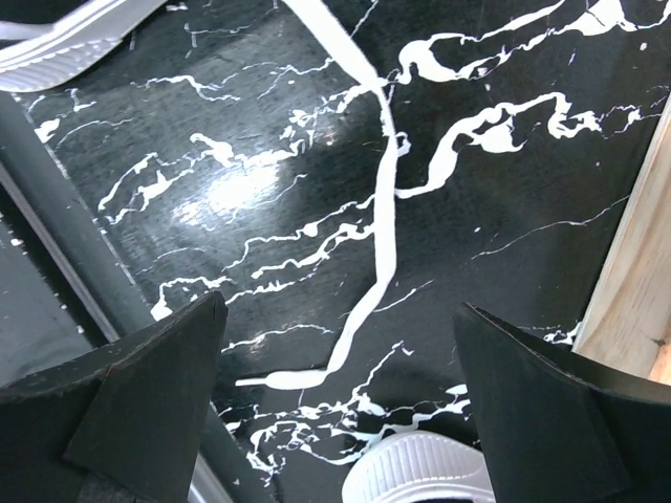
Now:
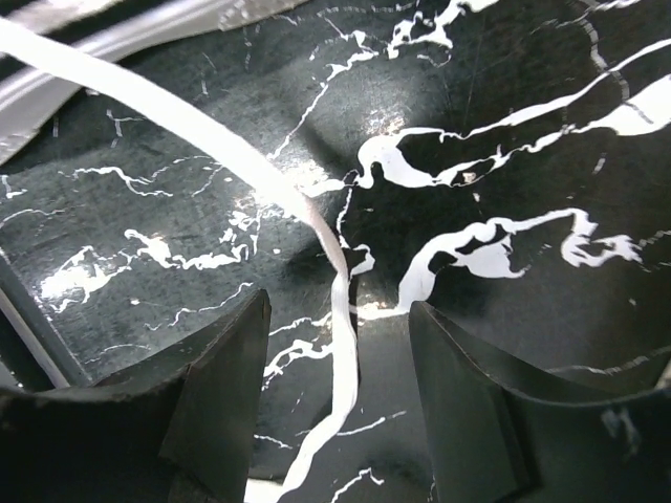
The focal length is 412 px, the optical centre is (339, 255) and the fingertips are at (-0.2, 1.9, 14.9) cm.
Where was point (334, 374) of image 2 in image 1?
[375, 251]
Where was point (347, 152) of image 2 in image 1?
[391, 55]
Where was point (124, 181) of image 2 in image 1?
[194, 89]
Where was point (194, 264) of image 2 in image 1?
[254, 162]
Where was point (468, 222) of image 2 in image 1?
[481, 108]
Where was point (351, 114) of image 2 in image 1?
[395, 24]
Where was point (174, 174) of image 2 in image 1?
[242, 79]
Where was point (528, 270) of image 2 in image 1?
[525, 144]
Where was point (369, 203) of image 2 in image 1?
[407, 97]
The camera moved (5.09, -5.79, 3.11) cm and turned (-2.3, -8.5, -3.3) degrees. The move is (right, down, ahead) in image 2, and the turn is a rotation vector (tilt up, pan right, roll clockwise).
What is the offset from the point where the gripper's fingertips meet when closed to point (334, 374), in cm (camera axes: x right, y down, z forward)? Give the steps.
Same point in image 1: (375, 251)
Lens distortion: small
Corrected for the turn = (375, 251) rotated by (2.3, 8.5, 3.3) degrees = (439, 238)
Parallax in y = 238 − 374 = -136 px
Pixels from centre = 238 − 255 = -17 px
Depth = (focal length × move down − pixels from centre × move ahead) / parallax = (412 × (-5.79) − (-17) × 3.11) / (-136) = (-2385.48 − (-52.87)) / (-136) = -2332.61 / (-136) = 17.2 cm
Right of the camera = (x − centre x) × depth / focal length = (334 − 339) × 17.2 / 412 = -0.2 cm
Down from the camera = (y − centre y) × depth / focal length = (374 − 255) × 17.2 / 412 = 5.0 cm
From the fingertips = (right, down, depth) − fingertips = (-0.2, 5.0, 17.2) − (-0.2, 1.9, 14.9) = (0.0, 3.1, 2.3) cm
Is that point where the fingertips would close? no
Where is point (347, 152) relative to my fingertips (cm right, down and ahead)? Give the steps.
Same point in image 1: (391, 55)
Lens distortion: small
Corrected for the turn = (391, 55) rotated by (2.3, 8.5, 3.3) degrees = (469, 32)
Parallax in x = 469 − 347 = 122 px
Pixels from centre = 469 − 339 = 130 px
Depth = (focal length × move right − pixels from centre × move ahead) / parallax = (412 × 5.09 − 130 × 3.11) / 122 = (2097.08 − 404.3) / 122 = 1692.78 / 122 = 13.9 cm
Right of the camera = (x − centre x) × depth / focal length = (347 − 339) × 13.9 / 412 = 0.3 cm
Down from the camera = (y − centre y) × depth / focal length = (152 − 255) × 13.9 / 412 = -3.5 cm
From the fingertips = (right, down, depth) − fingertips = (0.3, -3.5, 13.9) − (-0.2, 1.9, 14.9) = (0.5, -5.4, -1.0) cm
Is that point where the fingertips would close? no
